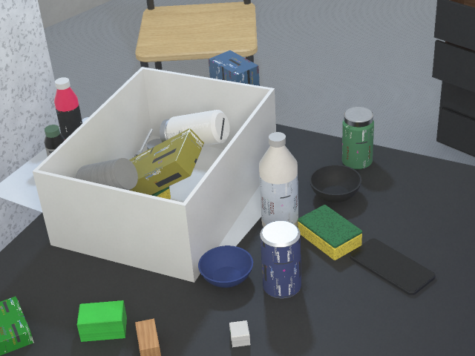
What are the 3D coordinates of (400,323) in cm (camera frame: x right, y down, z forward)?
(26.4, 23.6, 135.0)

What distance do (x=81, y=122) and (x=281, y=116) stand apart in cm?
171.6

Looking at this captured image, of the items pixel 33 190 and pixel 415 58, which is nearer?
pixel 33 190

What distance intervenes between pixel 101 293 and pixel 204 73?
243.9 cm

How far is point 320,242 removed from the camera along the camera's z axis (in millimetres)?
1496

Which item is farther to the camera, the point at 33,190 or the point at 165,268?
the point at 33,190

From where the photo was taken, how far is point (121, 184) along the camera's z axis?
4.894ft

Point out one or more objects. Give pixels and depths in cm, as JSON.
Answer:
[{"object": "can", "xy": [280, 259], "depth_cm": 135.5}, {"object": "block", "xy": [102, 321], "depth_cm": 133.4}]

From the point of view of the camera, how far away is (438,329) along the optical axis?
1.335 metres

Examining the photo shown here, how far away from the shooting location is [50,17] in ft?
14.028

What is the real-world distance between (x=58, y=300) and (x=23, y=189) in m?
0.355

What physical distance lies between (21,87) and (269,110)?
699mm

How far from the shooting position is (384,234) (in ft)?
5.025

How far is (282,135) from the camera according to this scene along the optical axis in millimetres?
1467

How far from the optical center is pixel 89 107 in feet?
11.800

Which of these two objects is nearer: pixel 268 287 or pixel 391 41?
pixel 268 287

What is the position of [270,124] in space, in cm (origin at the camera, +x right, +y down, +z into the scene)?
(6.6, -10.8, 166.8)

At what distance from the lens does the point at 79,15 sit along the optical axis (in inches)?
172.50
